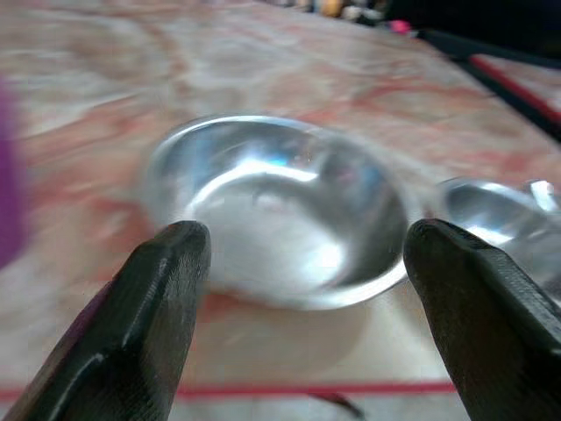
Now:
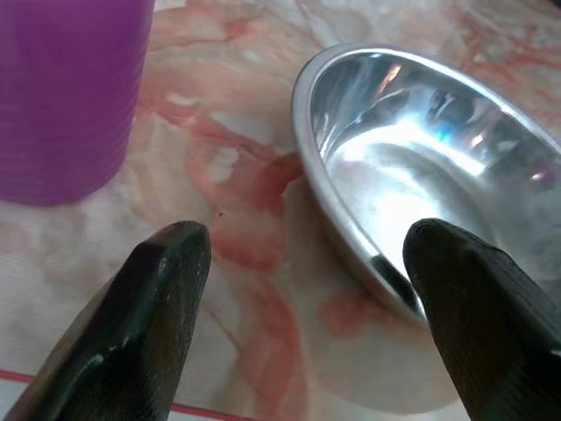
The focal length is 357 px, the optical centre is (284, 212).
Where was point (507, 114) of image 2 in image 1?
[326, 139]
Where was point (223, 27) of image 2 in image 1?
[115, 126]
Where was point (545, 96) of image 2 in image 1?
[403, 114]
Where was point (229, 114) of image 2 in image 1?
[116, 188]
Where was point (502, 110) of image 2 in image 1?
[321, 137]
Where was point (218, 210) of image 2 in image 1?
[107, 256]
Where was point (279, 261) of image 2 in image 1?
hidden
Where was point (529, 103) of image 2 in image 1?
[388, 122]
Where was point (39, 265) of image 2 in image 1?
out of view
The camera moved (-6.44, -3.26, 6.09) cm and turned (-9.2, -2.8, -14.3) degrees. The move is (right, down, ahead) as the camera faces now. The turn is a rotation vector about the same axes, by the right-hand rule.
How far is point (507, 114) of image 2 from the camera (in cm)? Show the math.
Same point in image 1: (326, 139)
Lens distortion: small
Without the rotation = (326, 139) rotated by (9.2, 2.8, 14.3) degrees = (371, 92)
Parallax in x = 371 - 507 = -136 px
Pixels from centre = 371 - 284 = 87 px
Depth = (focal length · move right - pixels from centre · move ahead) / parallax = (357 · (-6.44) - 87 · 6.09) / (-136) = (-2299.08 - 529.83) / (-136) = -2828.91 / (-136) = 20.8 cm
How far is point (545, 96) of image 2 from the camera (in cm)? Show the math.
Same point in image 1: (403, 114)
Lens distortion: small
Without the rotation = (403, 114) rotated by (9.2, 2.8, 14.3) degrees = (459, 85)
Parallax in x = 459 - 545 = -86 px
Pixels from centre = 459 - 284 = 175 px
Depth = (focal length · move right - pixels from centre · move ahead) / parallax = (357 · (-6.44) - 175 · 6.09) / (-86) = (-2299.08 - 1065.75) / (-86) = -3364.83 / (-86) = 39.1 cm
